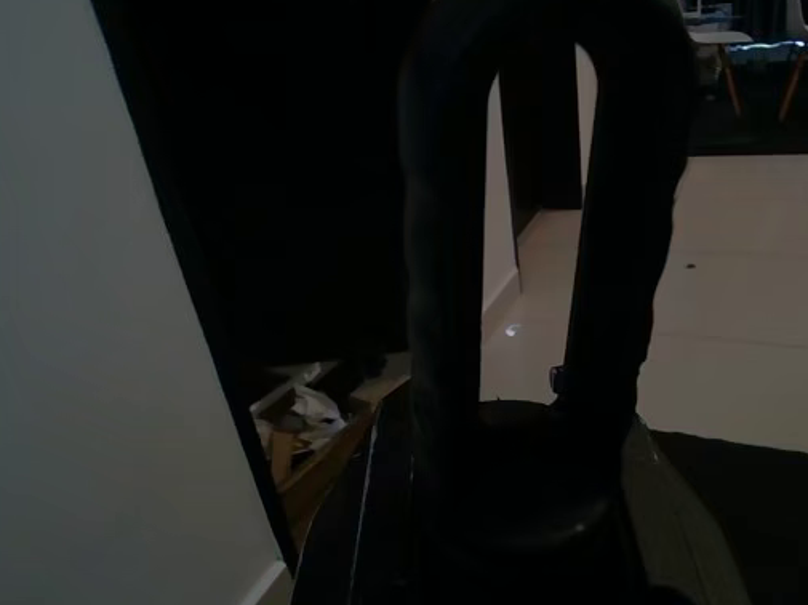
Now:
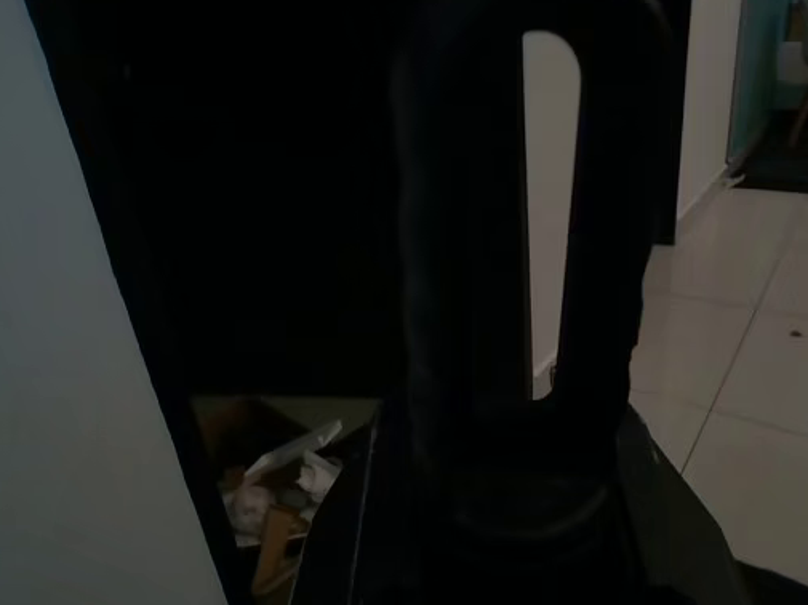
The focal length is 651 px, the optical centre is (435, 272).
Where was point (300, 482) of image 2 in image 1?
[295, 408]
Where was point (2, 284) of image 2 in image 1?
[92, 221]
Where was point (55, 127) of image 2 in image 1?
[118, 104]
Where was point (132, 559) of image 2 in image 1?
[188, 446]
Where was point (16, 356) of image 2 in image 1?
[103, 276]
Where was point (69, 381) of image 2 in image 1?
[138, 299]
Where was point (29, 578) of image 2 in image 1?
[122, 451]
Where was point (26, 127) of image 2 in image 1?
[101, 104]
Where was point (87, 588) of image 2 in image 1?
[160, 465]
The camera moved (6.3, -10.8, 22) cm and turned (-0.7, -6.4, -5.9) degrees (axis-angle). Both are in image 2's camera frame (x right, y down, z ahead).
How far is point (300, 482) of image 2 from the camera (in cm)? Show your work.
Match in image 1: (295, 408)
Lens distortion: small
Corrected for the turn = (295, 408) rotated by (0.7, 6.4, 5.9) degrees = (357, 386)
Disparity in y = 386 − 482 = -96 px
Pixels from centre = 386 − 272 = 114 px
Depth = (focal length × move down − pixels from centre × move ahead) / disparity = (651 × (-10.8) − 114 × 22) / (-96) = (-7030.8 − 2508) / (-96) = -9538.8 / (-96) = 99.4 cm
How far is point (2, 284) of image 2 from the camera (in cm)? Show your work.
Match in image 1: (92, 221)
Lens distortion: small
Corrected for the turn = (92, 221) rotated by (0.7, 6.4, 5.9) degrees = (187, 186)
Disparity in x = 187 − 2 = 185 px
Pixels from centre = 187 − 435 = -248 px
Depth = (focal length × move right − pixels from centre × move ahead) / disparity = (651 × 6.3 − (-248) × 22) / 185 = (4101.3 − (-5456)) / 185 = 9557.3 / 185 = 51.7 cm
